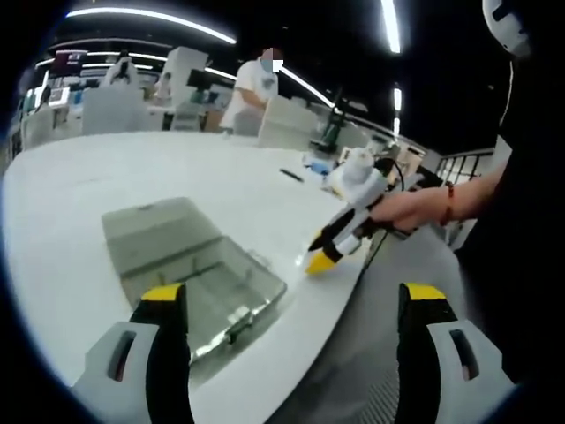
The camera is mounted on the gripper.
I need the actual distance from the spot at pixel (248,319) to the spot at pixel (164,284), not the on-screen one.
Roughly 11.7 cm.
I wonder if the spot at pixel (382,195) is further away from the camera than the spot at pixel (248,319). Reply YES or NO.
YES
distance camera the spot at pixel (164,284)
The depth is 17.8 cm.
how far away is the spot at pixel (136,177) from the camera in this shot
The spot at pixel (136,177) sits about 36.1 cm away.
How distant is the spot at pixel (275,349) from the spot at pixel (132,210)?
Estimated: 27.6 cm.
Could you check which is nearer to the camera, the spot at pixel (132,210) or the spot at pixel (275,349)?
It looks like the spot at pixel (275,349) is nearer.
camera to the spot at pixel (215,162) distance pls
It's 65.4 cm away.
